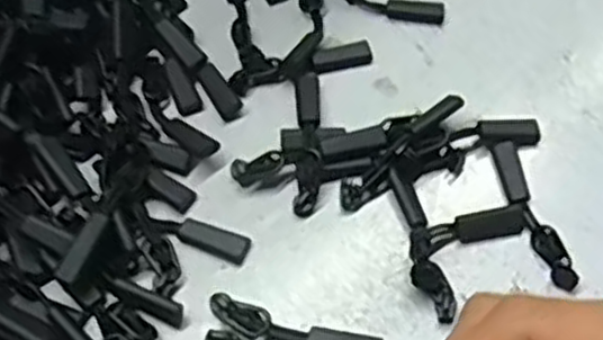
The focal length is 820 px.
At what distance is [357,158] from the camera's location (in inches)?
11.60

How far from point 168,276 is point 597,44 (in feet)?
0.621

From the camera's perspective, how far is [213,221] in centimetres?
29.0

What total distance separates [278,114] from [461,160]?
0.071m

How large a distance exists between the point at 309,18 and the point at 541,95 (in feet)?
0.319

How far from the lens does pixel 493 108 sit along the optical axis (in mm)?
307

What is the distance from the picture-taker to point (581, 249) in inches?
10.93

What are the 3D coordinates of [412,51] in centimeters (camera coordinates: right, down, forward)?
(4.4, -4.7, 32.3)

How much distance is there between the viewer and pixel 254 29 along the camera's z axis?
329 millimetres

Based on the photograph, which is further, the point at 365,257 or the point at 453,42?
the point at 453,42

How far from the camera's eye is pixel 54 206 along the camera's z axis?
0.292m

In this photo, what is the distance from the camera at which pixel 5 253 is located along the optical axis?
0.932 feet

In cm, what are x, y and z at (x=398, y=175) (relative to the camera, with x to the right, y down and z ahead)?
(3.4, 0.2, 29.0)

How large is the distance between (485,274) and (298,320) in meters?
0.065

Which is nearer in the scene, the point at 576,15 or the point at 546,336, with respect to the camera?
the point at 546,336

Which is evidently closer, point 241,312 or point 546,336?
point 546,336

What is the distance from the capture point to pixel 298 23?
32.9 centimetres

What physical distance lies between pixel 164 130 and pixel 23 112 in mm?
47

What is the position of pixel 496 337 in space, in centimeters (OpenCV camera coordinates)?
(4.5, 3.9, 18.9)

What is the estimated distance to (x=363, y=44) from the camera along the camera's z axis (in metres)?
0.322

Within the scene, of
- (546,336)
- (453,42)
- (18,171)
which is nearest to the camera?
(546,336)

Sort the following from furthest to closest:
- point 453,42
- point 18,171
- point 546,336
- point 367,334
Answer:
point 453,42 → point 18,171 → point 367,334 → point 546,336

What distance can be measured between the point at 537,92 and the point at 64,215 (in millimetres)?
176
